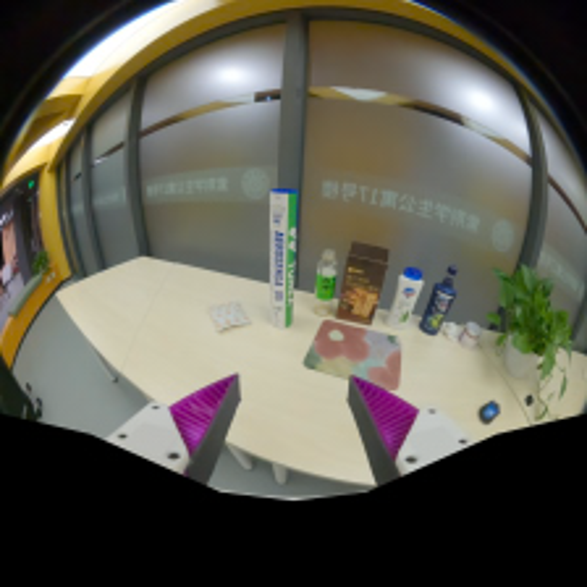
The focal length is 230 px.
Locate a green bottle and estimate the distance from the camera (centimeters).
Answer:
(326,276), 65.9 centimeters

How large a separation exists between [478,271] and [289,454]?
2.860 feet

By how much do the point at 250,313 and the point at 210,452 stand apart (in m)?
0.66

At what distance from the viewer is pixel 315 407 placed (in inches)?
17.91

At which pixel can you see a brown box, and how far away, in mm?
(362, 281), 629 mm

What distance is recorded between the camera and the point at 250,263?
1.00m

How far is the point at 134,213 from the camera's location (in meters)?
1.02

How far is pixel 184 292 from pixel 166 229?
1.647 ft

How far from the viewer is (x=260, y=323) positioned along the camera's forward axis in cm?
69.5

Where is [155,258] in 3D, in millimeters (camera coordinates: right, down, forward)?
(-850, -213, 1219)

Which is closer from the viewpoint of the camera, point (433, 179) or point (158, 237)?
point (433, 179)

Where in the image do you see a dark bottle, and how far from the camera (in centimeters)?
(438,302), 59.6 centimeters

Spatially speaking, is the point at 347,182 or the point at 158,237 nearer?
the point at 347,182

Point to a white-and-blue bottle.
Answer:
(407, 294)

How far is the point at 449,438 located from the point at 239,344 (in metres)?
0.60

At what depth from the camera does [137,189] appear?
3.190 ft

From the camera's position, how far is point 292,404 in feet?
1.51

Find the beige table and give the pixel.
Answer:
(158, 328)

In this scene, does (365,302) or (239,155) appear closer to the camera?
(365,302)

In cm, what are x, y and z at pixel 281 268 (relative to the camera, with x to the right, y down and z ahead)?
(-3.1, -6.1, 57.3)

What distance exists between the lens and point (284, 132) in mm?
604

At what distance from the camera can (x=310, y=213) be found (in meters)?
0.80

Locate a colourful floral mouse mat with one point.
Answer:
[352, 347]
